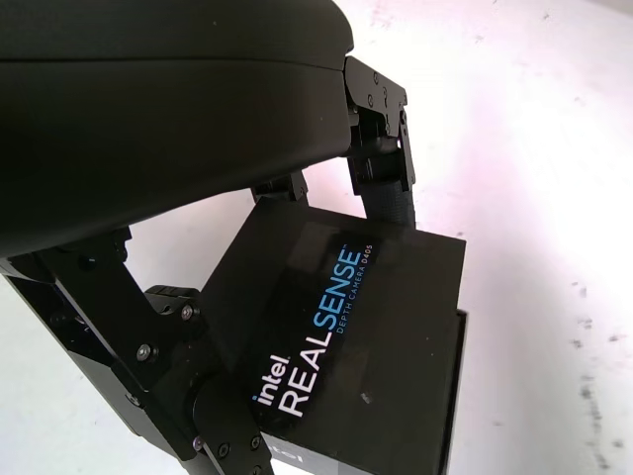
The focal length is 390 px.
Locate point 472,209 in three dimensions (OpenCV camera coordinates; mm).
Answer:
(121, -19, 300)

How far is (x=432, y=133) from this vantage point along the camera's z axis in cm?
31.9

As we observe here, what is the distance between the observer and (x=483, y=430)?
0.785 feet

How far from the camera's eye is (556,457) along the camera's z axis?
23.7cm

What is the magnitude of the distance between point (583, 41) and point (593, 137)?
0.359 feet

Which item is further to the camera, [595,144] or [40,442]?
[595,144]

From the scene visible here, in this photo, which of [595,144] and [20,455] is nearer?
[20,455]

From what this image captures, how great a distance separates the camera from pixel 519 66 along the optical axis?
0.35 meters

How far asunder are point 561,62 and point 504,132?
10.4cm

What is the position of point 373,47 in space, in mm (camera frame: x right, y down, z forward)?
(51, -166, 344)

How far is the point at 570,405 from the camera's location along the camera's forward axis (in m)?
0.25

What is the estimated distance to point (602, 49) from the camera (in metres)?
0.36

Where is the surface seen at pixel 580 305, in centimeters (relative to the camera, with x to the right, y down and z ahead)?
(18.9, 5.1, 27.5)

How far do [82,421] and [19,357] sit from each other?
0.175 feet

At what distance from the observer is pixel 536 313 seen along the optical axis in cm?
27.3

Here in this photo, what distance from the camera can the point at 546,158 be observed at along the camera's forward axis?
320 millimetres

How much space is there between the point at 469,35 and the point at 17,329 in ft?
1.37

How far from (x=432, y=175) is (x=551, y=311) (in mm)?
130

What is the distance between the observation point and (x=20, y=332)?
22.2 centimetres

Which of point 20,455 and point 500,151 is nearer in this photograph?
point 20,455

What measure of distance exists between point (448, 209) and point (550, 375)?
133 millimetres
